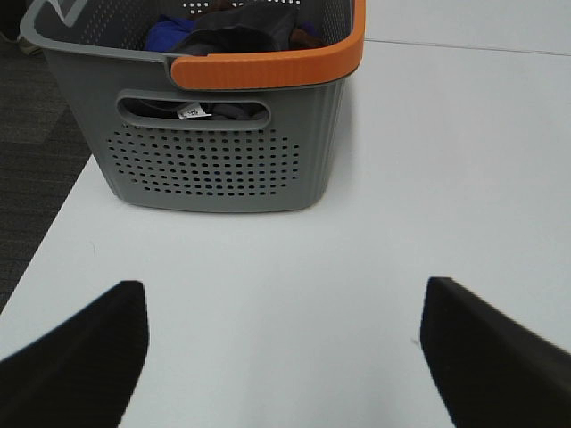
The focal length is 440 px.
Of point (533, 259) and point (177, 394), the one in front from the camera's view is point (177, 394).
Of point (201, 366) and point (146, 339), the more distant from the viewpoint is point (201, 366).
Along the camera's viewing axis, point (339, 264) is 42.5 centimetres out.
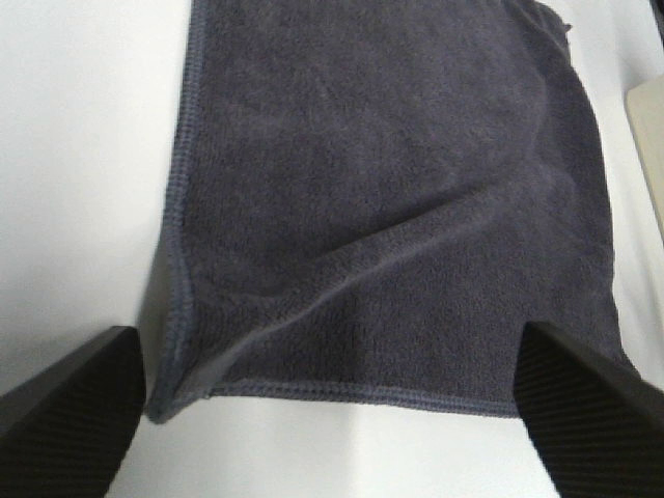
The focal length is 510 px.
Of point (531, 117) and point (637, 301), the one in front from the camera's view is point (531, 117).
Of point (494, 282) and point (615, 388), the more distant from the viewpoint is point (494, 282).
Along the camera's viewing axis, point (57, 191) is 13.5 centimetres out.
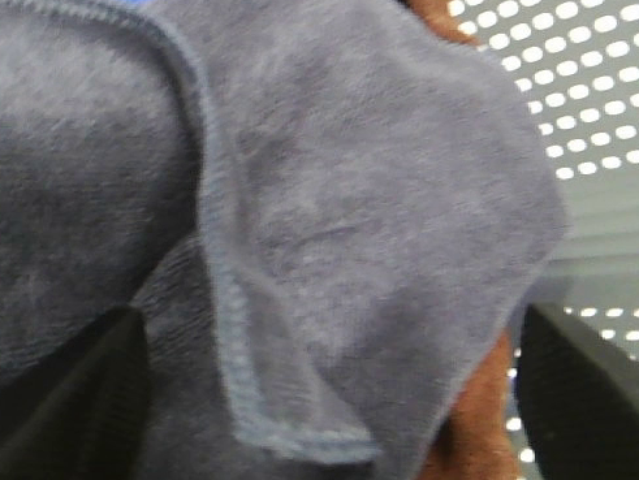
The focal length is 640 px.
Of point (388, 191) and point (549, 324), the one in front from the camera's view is point (549, 324).
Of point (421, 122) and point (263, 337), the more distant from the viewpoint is point (421, 122).
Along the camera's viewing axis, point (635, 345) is 21.8 centimetres out.
